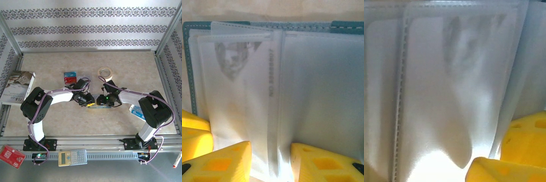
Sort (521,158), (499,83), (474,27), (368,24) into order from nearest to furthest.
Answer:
(368,24) → (474,27) → (499,83) → (521,158)

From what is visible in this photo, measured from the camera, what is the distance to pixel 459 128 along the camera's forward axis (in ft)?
0.333

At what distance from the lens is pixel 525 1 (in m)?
0.105

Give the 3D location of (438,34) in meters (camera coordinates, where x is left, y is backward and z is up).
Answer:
(0.005, -0.076, 0.016)

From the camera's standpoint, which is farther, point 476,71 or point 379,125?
point 476,71

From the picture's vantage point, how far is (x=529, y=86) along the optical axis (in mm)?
130

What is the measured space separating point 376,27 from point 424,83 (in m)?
0.024

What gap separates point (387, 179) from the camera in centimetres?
8.4

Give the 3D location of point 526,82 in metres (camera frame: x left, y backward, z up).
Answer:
(-0.032, -0.127, 0.004)

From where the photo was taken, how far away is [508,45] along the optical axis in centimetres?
10.4

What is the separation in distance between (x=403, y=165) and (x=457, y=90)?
1.26 inches

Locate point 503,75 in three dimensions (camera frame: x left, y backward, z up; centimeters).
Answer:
(-1.9, -11.0, 0.6)

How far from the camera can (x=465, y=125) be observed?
10.4cm

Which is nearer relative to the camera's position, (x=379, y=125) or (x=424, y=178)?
(x=379, y=125)

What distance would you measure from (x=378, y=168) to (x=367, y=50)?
0.039 metres

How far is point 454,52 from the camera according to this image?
84 mm

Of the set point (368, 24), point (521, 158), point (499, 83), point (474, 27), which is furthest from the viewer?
point (521, 158)

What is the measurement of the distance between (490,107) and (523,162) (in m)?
0.042

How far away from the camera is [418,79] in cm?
7.7

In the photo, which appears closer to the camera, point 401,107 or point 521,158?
point 401,107

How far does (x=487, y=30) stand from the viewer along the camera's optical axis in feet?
0.300

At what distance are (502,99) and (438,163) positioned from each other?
0.134 feet
